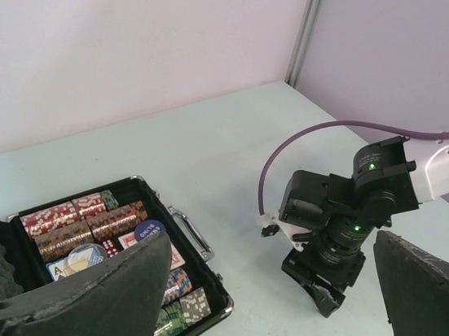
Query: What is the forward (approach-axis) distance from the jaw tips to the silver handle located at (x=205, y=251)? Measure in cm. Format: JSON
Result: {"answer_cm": 21.6}
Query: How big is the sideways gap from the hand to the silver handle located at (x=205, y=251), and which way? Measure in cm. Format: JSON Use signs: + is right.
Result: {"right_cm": -11.3}
